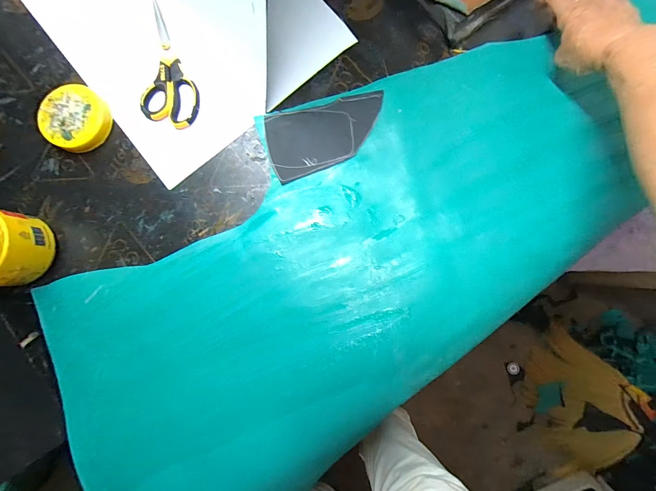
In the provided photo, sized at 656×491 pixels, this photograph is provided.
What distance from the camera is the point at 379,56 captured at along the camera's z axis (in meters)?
0.431

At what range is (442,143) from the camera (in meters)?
0.412

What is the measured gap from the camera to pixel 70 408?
40.4 centimetres

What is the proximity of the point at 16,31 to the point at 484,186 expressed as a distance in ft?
2.248

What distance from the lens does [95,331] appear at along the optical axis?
0.417 metres

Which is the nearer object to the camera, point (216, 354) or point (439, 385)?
point (216, 354)

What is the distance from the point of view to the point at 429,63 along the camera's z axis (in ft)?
1.398

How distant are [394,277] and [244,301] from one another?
0.659 feet

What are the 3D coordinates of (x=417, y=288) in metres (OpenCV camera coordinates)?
(0.115, 0.056, 0.387)

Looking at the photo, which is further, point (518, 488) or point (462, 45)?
point (518, 488)

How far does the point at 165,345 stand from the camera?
0.426 meters

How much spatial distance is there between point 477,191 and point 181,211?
1.325 feet

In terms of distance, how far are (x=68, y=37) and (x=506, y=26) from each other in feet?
2.072

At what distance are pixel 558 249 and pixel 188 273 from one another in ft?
1.618

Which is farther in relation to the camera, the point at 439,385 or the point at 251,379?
the point at 439,385

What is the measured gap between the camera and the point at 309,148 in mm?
415

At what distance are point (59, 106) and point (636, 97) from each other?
642mm

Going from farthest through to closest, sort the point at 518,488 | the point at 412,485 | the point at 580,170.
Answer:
the point at 518,488 → the point at 412,485 → the point at 580,170

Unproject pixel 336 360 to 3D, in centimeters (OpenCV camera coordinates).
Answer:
(1.1, 14.7, 38.1)

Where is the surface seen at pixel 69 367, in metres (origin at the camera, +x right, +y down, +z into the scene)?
(-0.356, 0.168, 0.413)

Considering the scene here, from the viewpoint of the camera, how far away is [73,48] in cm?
42.9

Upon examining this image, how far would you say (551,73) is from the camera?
41.1 centimetres

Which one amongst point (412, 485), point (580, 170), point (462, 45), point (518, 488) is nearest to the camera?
point (580, 170)
